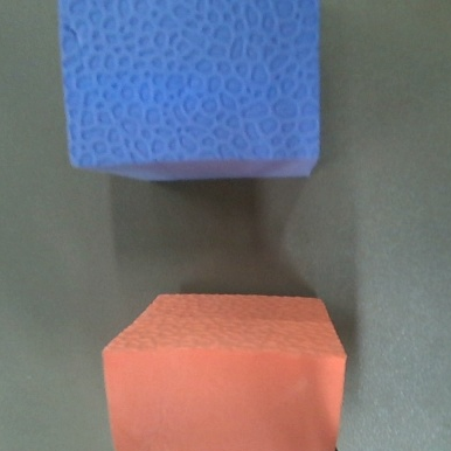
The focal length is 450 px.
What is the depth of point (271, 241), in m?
0.16
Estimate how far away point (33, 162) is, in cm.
16.7
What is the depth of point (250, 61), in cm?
9.8
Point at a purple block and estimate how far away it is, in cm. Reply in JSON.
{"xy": [189, 84], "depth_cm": 10.0}
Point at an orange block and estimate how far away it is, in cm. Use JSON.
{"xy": [223, 432], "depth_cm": 10.7}
